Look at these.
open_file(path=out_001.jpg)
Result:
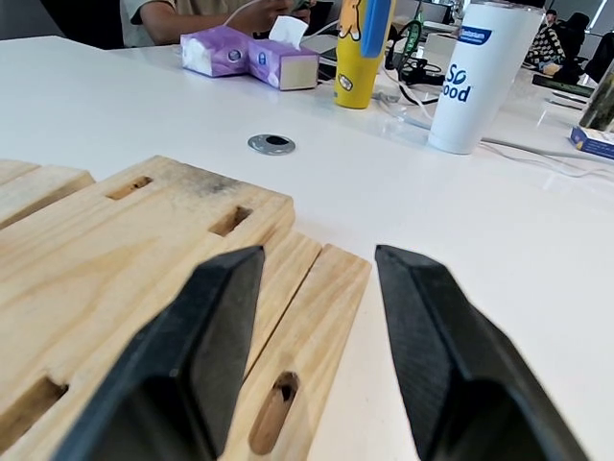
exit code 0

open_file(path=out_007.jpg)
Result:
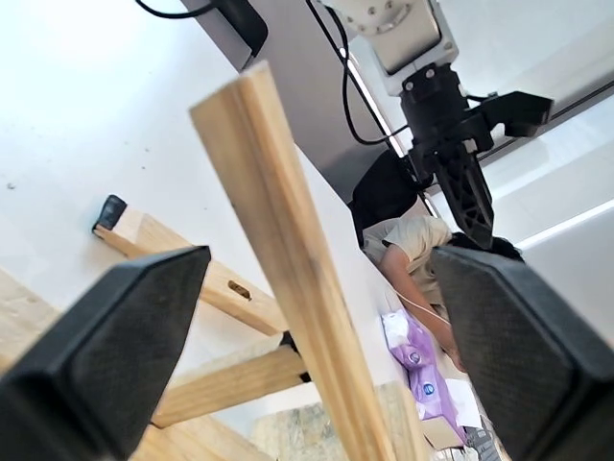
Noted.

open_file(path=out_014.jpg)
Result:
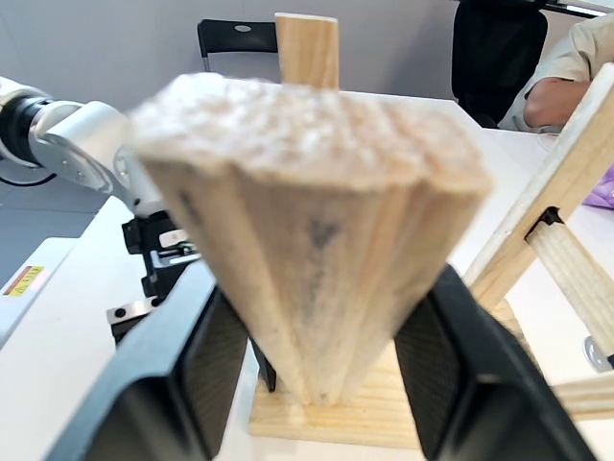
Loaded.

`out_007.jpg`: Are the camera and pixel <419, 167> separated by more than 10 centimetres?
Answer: yes
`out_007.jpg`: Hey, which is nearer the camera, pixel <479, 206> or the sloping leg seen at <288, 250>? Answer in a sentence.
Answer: Measured from the camera, the closer of pixel <479, 206> and the sloping leg seen at <288, 250> is the sloping leg seen at <288, 250>.
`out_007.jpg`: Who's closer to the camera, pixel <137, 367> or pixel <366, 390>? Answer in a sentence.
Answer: For pixel <137, 367> versus pixel <366, 390>, closer to the camera is pixel <137, 367>.
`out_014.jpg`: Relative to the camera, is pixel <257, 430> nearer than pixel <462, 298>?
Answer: no
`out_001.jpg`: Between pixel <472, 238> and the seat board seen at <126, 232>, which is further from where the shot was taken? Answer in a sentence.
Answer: Of the seat board seen at <126, 232> and pixel <472, 238>, the camera is farther from pixel <472, 238>.
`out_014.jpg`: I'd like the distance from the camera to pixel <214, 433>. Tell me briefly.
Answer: Pixel <214, 433> appears at a camera distance of 6.7 centimetres.
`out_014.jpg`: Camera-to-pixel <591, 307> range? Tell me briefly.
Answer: Pixel <591, 307> is at a depth of 14.0 centimetres.
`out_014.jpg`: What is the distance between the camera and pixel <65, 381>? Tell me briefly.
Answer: The depth of pixel <65, 381> is 22.3 centimetres.
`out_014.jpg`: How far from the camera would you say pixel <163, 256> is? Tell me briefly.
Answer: The distance between the lens and pixel <163, 256> is 20.7 centimetres.
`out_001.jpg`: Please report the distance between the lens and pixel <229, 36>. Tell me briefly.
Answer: Along the camera's viewing axis, pixel <229, 36> is 58.3 centimetres out.
